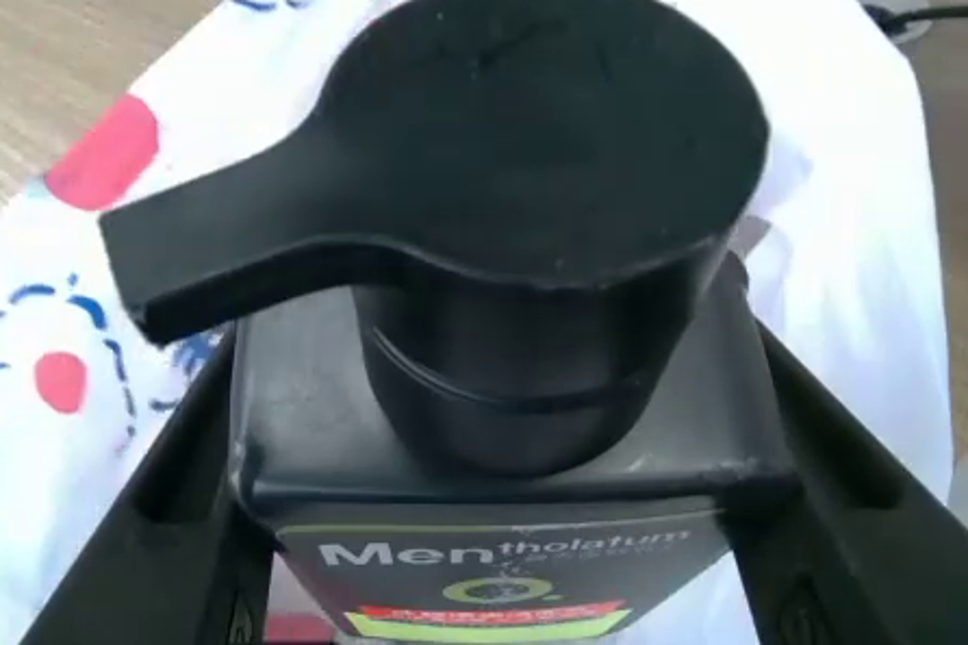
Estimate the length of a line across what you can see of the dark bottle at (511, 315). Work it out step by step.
True size ≈ 5.8 cm
Endpoints: (245, 508), (768, 130)
Apparent size = √((768 - 245)² + (508 - 130)²) = 645 px
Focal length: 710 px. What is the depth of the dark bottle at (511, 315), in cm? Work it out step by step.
Distance = focal length × true size / apparent size = 710 × 5.8 / 645 = 6.4 cm
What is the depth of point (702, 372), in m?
0.077
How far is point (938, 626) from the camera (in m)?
0.064
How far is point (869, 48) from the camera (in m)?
0.196
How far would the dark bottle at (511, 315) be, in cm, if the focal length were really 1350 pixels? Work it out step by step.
Distance = focal length × true size / apparent size = 1350 × 5.8 / 645 = 12.1 cm
